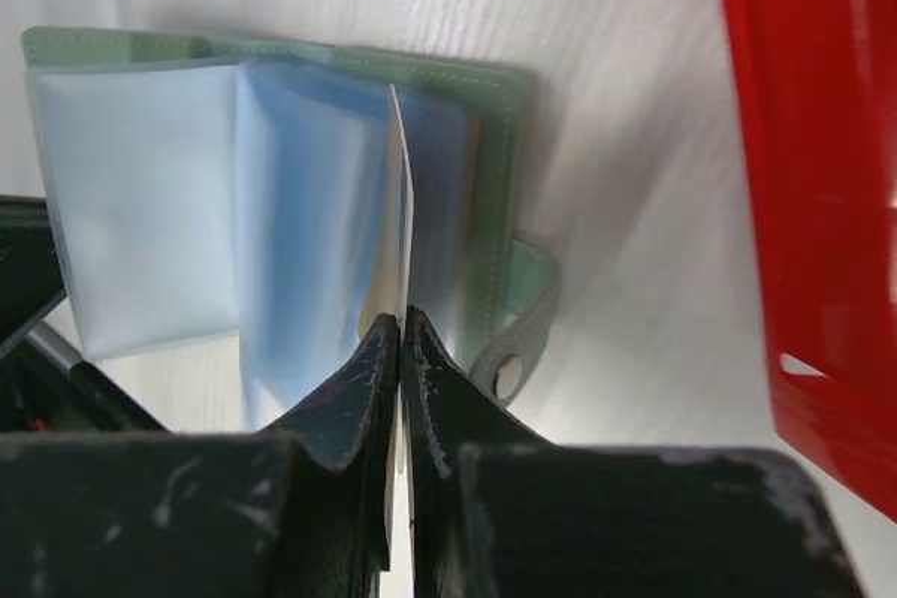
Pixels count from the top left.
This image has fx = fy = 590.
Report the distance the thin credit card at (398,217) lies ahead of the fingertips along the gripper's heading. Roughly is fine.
About 2 cm.
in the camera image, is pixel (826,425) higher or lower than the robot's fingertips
Lower.
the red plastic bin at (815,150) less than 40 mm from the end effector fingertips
No.
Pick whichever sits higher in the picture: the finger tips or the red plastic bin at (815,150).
The red plastic bin at (815,150).
